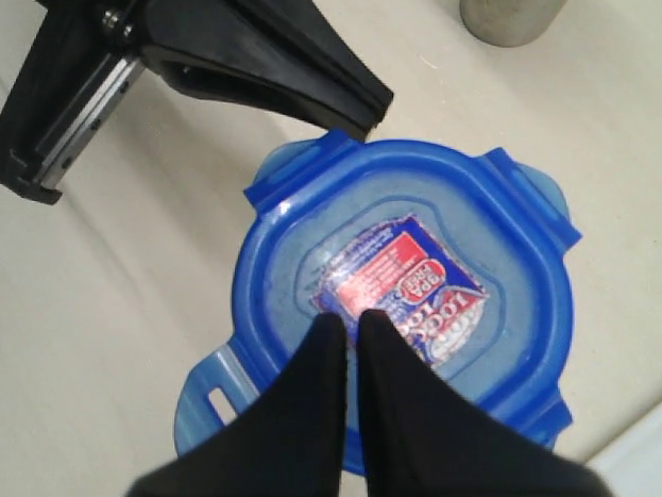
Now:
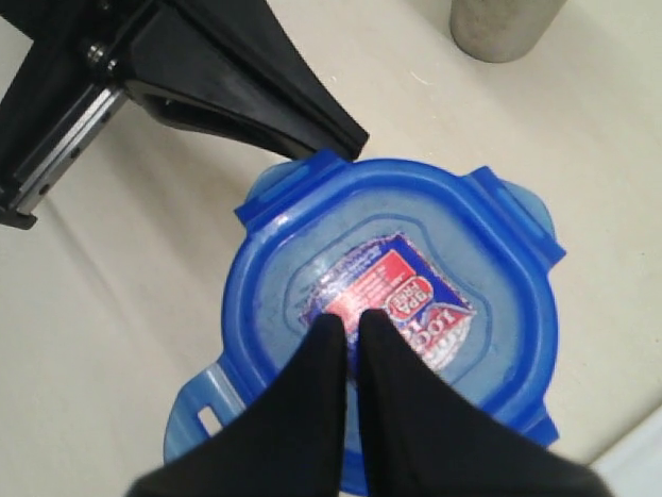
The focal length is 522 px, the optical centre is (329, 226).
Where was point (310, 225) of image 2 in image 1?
[321, 206]
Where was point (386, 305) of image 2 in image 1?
[397, 288]
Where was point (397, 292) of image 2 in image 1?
[409, 274]
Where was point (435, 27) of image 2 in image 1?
[444, 10]
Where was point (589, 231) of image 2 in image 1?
[600, 218]
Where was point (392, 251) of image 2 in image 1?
[404, 234]
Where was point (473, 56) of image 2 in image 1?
[483, 41]
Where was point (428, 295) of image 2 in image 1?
[441, 278]
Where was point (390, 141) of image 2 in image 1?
[400, 125]
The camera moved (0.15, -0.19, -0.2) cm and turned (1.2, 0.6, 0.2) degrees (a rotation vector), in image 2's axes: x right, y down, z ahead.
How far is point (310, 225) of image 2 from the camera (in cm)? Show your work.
Match in image 1: (321, 206)
Lens distortion: small
With the camera's turn undone = (321, 206) rotated by (-1.2, -0.6, -0.2) degrees = (315, 217)
Disparity in y = 217 - 225 = -8 px, too small to triangulate
Estimated depth: about 14.2 cm
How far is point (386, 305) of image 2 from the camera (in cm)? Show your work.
Match in image 1: (397, 288)
Lens distortion: small
With the camera's turn undone = (397, 288) rotated by (-1.2, -0.6, -0.2) degrees = (392, 299)
Disparity in x = 392 - 386 = 6 px, too small to triangulate
Estimated depth: about 13.4 cm
